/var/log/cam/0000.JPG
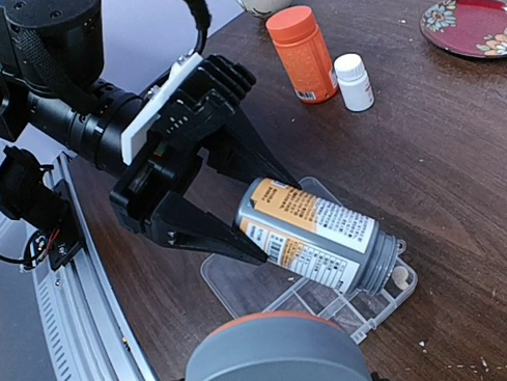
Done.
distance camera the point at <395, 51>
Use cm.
Approximately 40.5 centimeters.

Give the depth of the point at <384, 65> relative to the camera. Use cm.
Approximately 39.8 centimeters.

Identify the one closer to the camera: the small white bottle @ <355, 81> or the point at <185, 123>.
The point at <185, 123>.

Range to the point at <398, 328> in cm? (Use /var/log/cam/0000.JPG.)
Approximately 22.7 centimeters.

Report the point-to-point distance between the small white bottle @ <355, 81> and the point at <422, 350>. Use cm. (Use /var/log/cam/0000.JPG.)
Approximately 26.0 centimeters.

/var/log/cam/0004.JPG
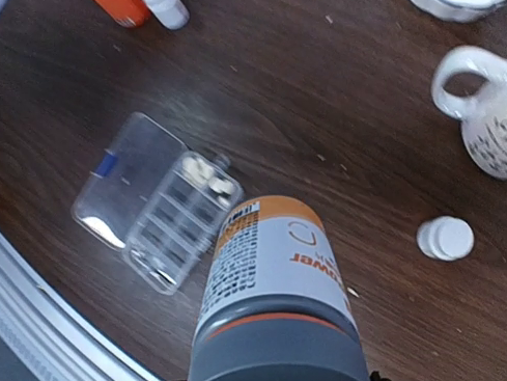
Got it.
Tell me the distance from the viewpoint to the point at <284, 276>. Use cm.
Approximately 9.8 centimeters.

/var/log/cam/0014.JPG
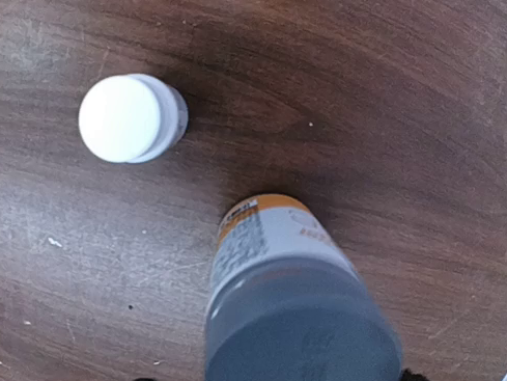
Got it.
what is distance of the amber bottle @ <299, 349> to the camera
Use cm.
Approximately 6.9 centimeters.

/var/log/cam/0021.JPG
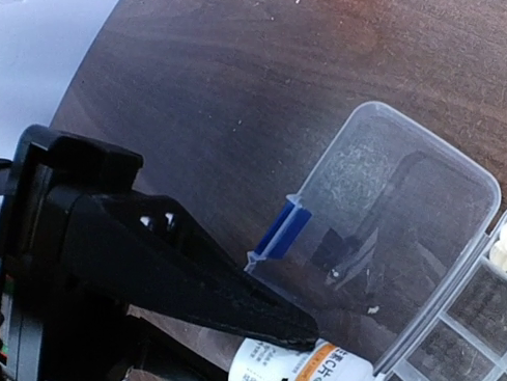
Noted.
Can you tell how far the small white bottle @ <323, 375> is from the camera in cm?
Approximately 9.2 centimeters.

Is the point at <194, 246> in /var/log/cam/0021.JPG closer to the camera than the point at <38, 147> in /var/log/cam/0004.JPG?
Yes.

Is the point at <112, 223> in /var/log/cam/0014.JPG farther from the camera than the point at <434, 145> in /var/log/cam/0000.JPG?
No.

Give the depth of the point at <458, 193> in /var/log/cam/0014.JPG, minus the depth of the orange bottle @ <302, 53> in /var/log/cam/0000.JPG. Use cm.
-16.5 centimeters.

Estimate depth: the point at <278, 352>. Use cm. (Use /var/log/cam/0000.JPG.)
Approximately 6.9 centimeters.

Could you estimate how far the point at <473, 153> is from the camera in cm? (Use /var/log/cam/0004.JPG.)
Approximately 27.1 centimeters.

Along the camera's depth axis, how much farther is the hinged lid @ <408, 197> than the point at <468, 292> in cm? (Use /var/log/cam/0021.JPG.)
Approximately 2.8 centimeters.

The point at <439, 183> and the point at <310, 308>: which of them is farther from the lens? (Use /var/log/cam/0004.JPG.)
The point at <439, 183>.

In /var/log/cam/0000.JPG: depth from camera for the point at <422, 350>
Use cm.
Approximately 21.0 centimeters.

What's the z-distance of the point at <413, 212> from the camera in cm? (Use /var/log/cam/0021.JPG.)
Approximately 13.5 centimeters.

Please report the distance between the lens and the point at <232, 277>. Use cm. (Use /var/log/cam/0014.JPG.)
Approximately 9.4 centimeters.

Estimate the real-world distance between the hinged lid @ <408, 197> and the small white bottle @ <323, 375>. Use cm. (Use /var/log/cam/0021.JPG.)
Approximately 8.2 centimeters.

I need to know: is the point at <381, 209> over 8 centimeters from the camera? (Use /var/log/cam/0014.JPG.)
Yes.

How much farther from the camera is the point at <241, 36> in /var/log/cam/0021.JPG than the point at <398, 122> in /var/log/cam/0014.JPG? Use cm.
6.2 centimeters.

